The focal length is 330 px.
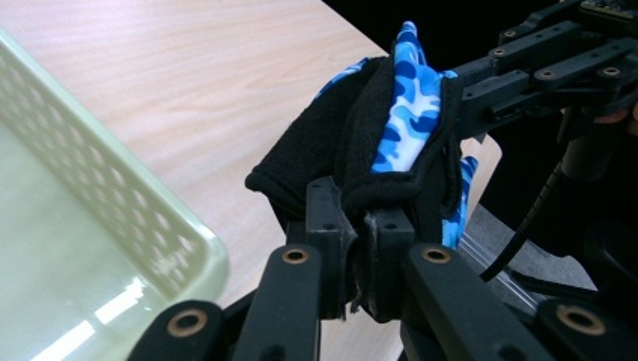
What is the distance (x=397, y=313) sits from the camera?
8.1cm

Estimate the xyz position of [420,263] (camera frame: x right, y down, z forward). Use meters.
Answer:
(0.022, 0.018, 0.068)

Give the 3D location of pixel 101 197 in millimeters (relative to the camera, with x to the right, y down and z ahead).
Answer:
(-114, 9, 170)

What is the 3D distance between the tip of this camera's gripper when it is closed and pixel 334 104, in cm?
3.6

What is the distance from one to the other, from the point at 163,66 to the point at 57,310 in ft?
0.725

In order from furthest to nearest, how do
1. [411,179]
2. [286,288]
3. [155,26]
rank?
[155,26], [411,179], [286,288]

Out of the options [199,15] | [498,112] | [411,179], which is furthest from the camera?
[199,15]

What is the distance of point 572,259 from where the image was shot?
1.447m

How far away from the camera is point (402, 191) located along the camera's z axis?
0.088m

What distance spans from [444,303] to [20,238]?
217 mm

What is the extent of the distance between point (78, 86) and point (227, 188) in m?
0.141

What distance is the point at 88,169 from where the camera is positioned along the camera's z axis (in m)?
0.163

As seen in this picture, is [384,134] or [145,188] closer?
[384,134]

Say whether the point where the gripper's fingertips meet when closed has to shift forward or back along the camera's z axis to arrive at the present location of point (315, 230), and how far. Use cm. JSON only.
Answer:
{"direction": "back", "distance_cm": 3.3}

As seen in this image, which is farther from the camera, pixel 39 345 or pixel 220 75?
pixel 220 75

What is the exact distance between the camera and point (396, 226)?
80 mm

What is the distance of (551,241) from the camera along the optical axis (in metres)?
1.255

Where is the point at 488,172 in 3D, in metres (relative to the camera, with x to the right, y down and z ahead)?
(0.217, -0.010, 0.411)

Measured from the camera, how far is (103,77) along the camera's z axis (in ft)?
0.869

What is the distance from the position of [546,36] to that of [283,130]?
0.213 meters

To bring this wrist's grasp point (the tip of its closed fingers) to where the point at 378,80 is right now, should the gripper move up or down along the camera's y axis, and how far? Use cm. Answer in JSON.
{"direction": "up", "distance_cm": 3.9}

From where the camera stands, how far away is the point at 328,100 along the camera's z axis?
0.122 metres

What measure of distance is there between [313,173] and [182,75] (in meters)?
0.253

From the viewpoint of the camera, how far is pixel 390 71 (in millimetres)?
105

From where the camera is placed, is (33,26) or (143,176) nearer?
(143,176)

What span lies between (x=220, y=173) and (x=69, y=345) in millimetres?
137

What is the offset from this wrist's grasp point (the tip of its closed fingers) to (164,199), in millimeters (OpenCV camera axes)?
(-73, 1, 21)
